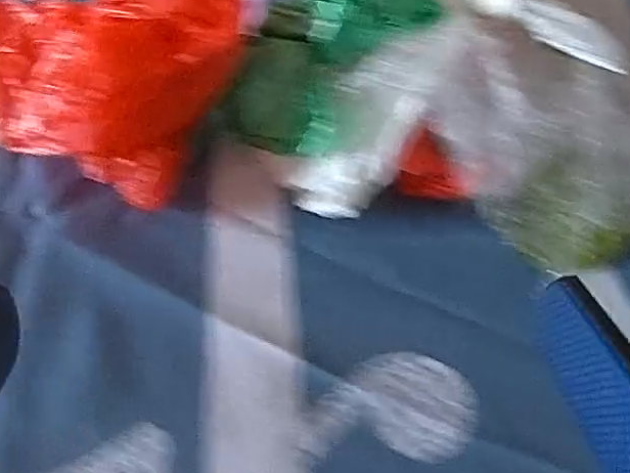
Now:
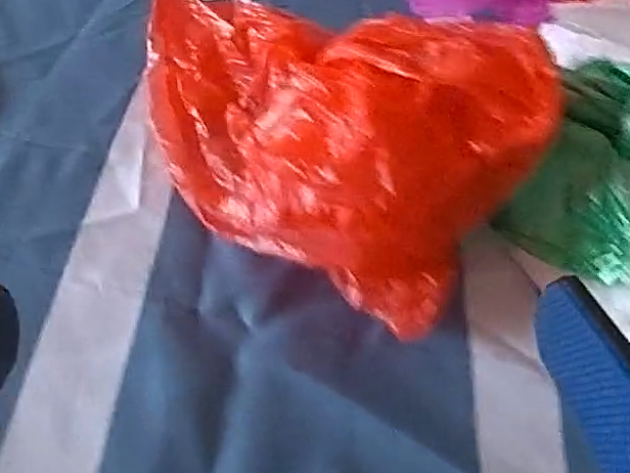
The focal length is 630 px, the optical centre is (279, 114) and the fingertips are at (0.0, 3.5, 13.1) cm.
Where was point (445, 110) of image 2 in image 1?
[158, 35]
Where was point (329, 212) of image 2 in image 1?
[72, 113]
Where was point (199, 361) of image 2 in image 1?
[1, 242]
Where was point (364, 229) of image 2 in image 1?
[94, 121]
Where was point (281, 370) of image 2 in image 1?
[61, 244]
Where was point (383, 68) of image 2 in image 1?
[114, 15]
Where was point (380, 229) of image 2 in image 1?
[105, 120]
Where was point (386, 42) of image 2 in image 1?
out of view
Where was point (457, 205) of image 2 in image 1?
[164, 99]
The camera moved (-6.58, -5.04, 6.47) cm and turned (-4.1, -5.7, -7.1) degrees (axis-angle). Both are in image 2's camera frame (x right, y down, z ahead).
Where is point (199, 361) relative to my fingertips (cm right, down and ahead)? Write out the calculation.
Match in image 1: (1, 242)
Lens distortion: large, but it mostly cancels out here
With the camera's turn undone = (1, 242) rotated by (4.1, 5.7, 7.1) degrees = (65, 162)
Parallax in y = 162 - 361 = -199 px
Pixels from centre = 162 - 114 = 48 px
Depth = (focal length × move down - pixels from centre × move ahead) / parallax = (630 × (-5.04) - 48 × 6.47) / (-199) = (-3175.2 - 310.56) / (-199) = -3485.76 / (-199) = 17.5 cm
Right of the camera ≈ -2.4 cm
Down from the camera ≈ 7.3 cm
From the fingertips = (right, down, depth) - fingertips = (-2.4, 7.3, 17.5) - (0.0, 3.5, 13.1) = (-2.4, 3.8, 4.4) cm
Would the fingertips close on that exact spot? no
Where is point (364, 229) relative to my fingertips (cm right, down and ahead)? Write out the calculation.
Match in image 1: (94, 121)
Lens distortion: small
With the camera's turn undone = (94, 121) rotated by (4.1, 5.7, 7.1) degrees = (163, 58)
Parallax in x = 163 - 364 = -201 px
Pixels from centre = 163 - 279 = -116 px
Depth = (focal length × move right - pixels from centre × move ahead) / parallax = (630 × (-6.58) - (-116) × 6.47) / (-201) = (-4145.4 - (-750.52)) / (-201) = -3394.88 / (-201) = 16.9 cm
Right of the camera = (x - centre x) × depth / focal length = (364 - 279) × 16.9 / 630 = 2.3 cm
Down from the camera = (y - centre y) × depth / focal length = (229 - 114) × 16.9 / 630 = 3.1 cm
From the fingertips = (right, down, depth) - fingertips = (2.3, 3.1, 16.9) - (0.0, 3.5, 13.1) = (2.3, -0.4, 3.8) cm
Would the fingertips close on that exact spot? no
